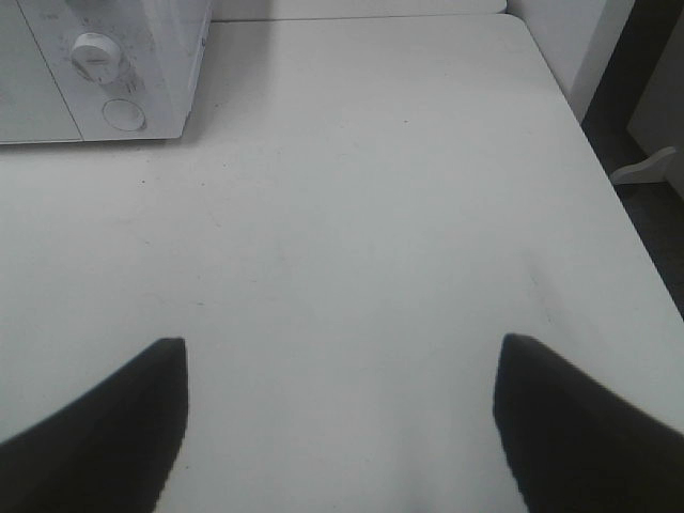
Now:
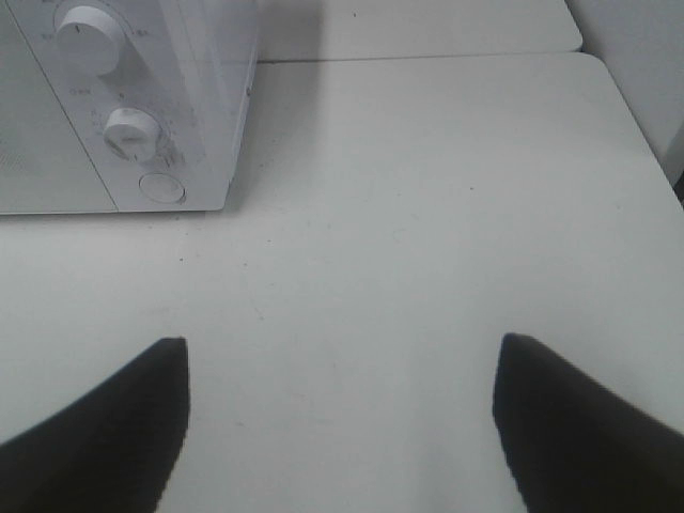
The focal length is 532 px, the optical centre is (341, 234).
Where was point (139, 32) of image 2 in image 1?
out of view
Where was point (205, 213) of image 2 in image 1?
[165, 144]
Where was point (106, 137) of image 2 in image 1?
[72, 58]
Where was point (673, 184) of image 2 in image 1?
[581, 123]
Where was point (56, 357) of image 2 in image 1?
[29, 261]
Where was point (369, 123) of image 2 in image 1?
[315, 71]
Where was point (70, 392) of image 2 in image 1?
[43, 287]
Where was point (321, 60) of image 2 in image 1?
[271, 19]
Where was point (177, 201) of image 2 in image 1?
[139, 129]
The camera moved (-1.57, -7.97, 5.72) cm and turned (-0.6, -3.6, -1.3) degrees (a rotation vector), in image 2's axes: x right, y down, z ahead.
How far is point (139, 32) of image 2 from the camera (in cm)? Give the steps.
Same point in image 1: out of view, so can't triangulate
Depth by eye ≈ 33.6 cm
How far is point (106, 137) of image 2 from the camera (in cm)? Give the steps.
Same point in image 1: (72, 58)
Lens distortion: small
With the camera's turn undone = (72, 58) rotated by (0.6, 3.6, 1.3) degrees = (116, 51)
Parallax in y = 51 - 137 = -86 px
Pixels from centre = 51 - 234 = -183 px
Depth = (focal length * move down - pixels from centre * move ahead) / parallax = (532 * (-7.97) - (-183) * 5.72) / (-86) = (-4240.04 - (-1046.76)) / (-86) = -3193.28 / (-86) = 37.1 cm
